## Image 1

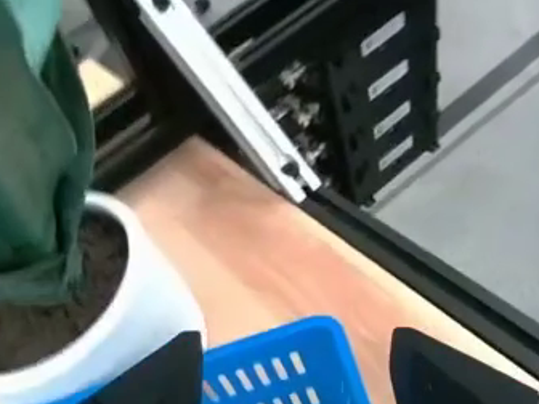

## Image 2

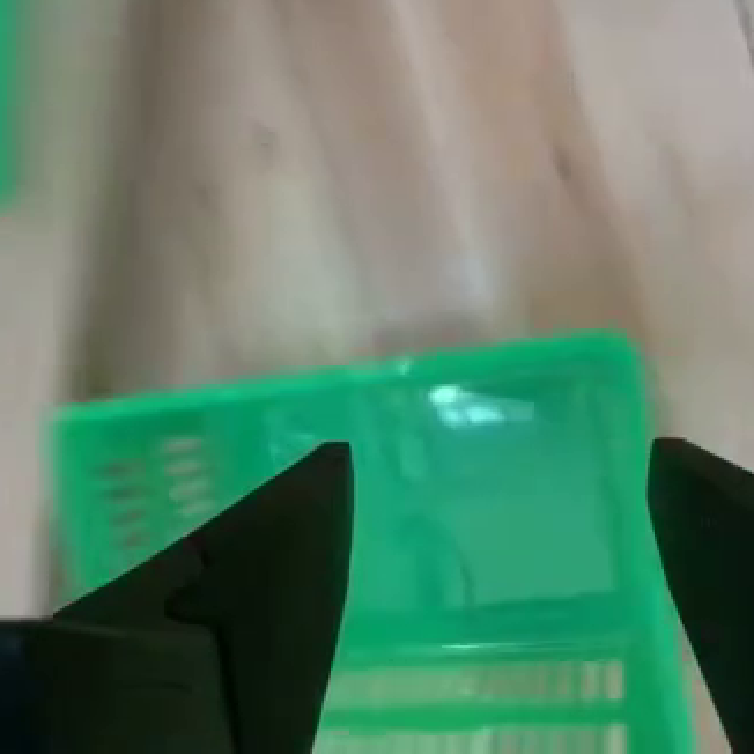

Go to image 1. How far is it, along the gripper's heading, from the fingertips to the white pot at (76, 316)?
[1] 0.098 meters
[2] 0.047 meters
[1]
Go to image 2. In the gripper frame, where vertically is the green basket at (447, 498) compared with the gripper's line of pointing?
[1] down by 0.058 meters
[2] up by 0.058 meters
[1]
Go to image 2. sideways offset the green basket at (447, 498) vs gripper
left by 0.005 meters
